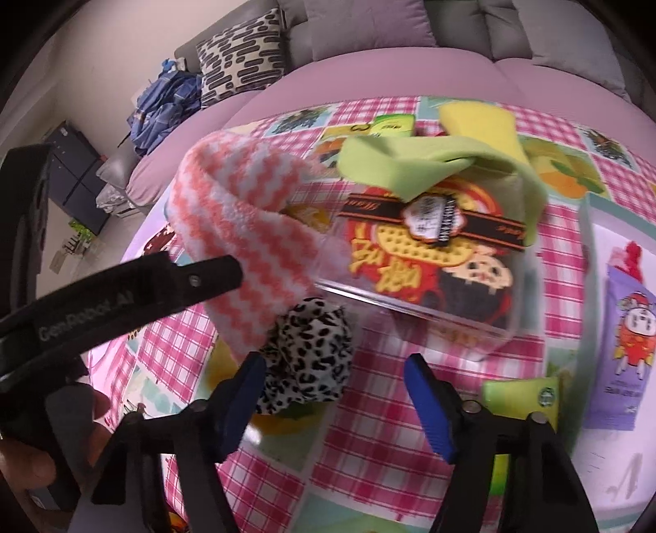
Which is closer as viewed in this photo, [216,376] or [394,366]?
[394,366]

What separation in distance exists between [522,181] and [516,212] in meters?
0.039

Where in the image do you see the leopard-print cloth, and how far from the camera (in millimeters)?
(311,356), 113 millimeters

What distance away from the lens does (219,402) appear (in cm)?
7.5

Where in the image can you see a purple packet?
(623,340)

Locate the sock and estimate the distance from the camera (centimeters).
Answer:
[242, 229], 13.3 centimeters

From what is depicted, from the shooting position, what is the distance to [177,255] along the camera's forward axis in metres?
0.279

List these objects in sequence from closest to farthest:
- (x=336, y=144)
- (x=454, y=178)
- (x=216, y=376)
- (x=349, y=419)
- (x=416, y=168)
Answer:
(x=416, y=168), (x=454, y=178), (x=349, y=419), (x=216, y=376), (x=336, y=144)

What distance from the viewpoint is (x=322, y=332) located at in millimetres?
115

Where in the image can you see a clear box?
(431, 262)

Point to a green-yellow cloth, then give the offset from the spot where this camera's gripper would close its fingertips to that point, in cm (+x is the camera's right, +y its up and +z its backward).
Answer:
(410,163), offset (3.2, 9.1, 3.3)

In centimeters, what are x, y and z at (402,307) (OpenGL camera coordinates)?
(2.9, -0.7, -10.2)

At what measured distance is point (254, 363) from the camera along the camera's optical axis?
10.3cm

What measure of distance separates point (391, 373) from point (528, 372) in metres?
0.090

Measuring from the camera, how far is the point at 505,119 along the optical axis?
146 millimetres

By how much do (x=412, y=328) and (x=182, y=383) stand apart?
0.670 feet

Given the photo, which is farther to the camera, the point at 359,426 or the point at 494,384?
the point at 359,426

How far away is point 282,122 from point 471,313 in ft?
1.392

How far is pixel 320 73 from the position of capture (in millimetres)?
520

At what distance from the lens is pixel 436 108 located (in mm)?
256

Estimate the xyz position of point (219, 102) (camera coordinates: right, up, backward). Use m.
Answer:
(-0.453, 0.747, -0.725)

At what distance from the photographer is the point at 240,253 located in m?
0.142
